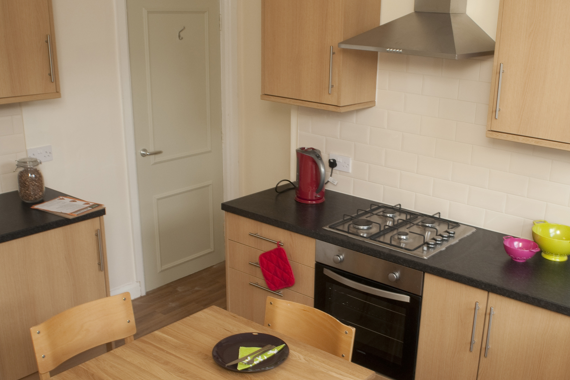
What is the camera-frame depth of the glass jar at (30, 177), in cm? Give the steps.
Edge pixels: (28, 157), (33, 203)
Actual span across the view ~ 25.4 cm
Apparent span = sqrt((33 - 28)**2 + (203 - 157)**2) = 46 px
Focal length ~ 640 px
Distance = focal length * actual span / apparent span = 640 * 25.4 / 46 = 353.4 cm
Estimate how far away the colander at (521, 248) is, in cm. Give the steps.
Edge pixels: (503, 243), (540, 250)
Actual span across the view ~ 17.0 cm
Apparent span = sqrt((540 - 503)**2 + (250 - 243)**2) = 38 px
Distance = focal length * actual span / apparent span = 640 * 17.0 / 38 = 286.3 cm
